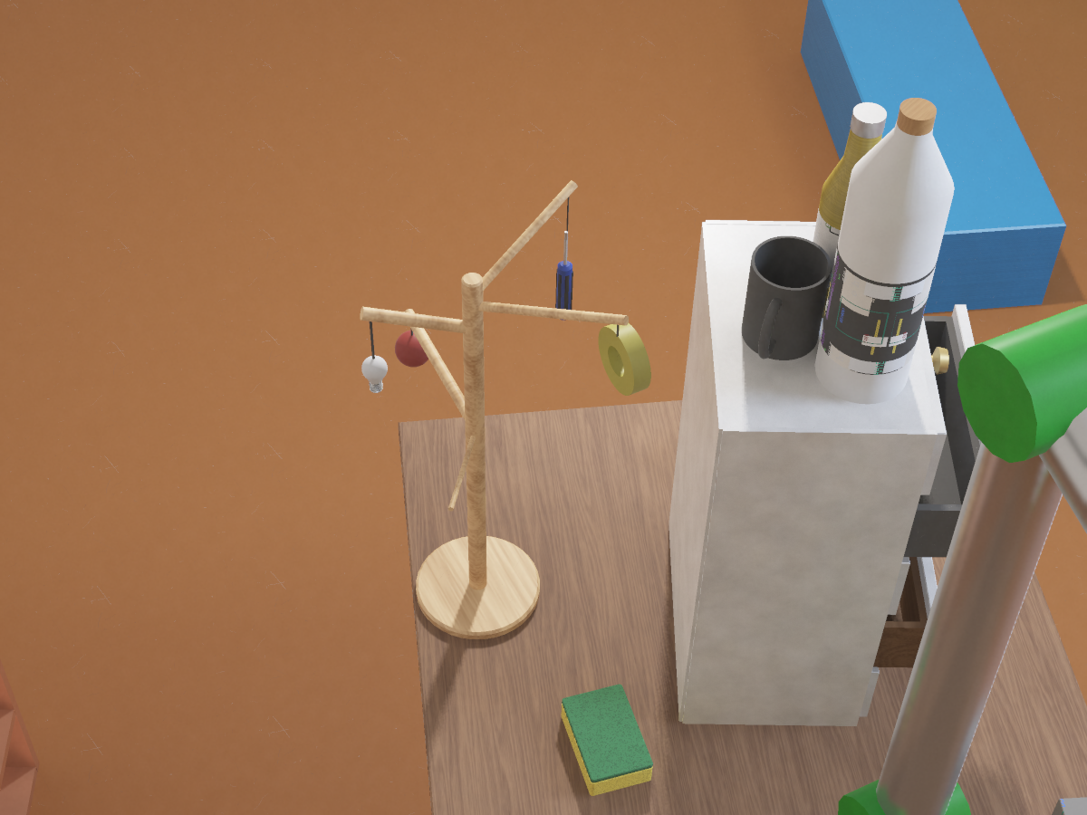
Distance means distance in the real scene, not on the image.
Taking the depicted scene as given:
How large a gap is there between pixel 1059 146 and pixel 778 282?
2431 millimetres

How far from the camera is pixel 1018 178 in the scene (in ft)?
11.395

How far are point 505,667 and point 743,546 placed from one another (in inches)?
16.19

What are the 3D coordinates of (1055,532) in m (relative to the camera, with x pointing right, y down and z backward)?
(0.925, 0.225, -3.151)

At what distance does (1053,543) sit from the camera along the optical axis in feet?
10.276

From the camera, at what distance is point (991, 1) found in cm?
426.5

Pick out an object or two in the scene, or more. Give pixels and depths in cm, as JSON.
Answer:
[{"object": "sponge", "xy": [606, 740], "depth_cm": 191.8}, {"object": "screwdriver", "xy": [564, 281], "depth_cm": 183.4}]

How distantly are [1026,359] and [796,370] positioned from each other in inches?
18.60

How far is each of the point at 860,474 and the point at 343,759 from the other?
1.410 meters

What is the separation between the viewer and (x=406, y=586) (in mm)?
3045

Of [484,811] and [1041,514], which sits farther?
[484,811]

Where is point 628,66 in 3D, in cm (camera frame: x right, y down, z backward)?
(19.7, -79.4, -406.4)

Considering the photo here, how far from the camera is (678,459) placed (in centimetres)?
204.9

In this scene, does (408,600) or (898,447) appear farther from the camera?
(408,600)

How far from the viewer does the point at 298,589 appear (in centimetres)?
303.8

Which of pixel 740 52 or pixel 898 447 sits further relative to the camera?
pixel 740 52

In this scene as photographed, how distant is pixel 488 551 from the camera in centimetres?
211.8

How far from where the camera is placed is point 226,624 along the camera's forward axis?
2985 mm
